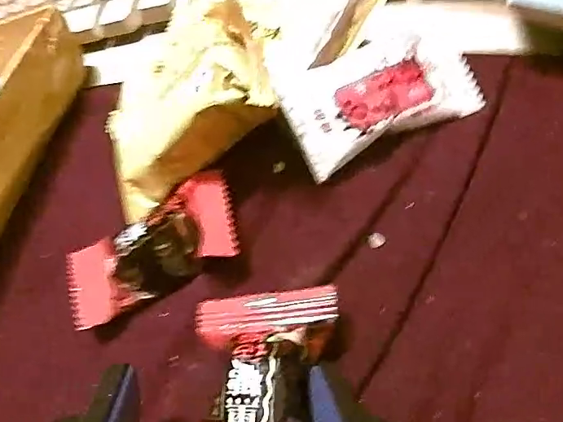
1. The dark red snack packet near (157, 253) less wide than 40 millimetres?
yes
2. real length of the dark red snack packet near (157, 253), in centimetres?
about 6 centimetres
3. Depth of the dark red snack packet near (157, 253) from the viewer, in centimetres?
about 16 centimetres
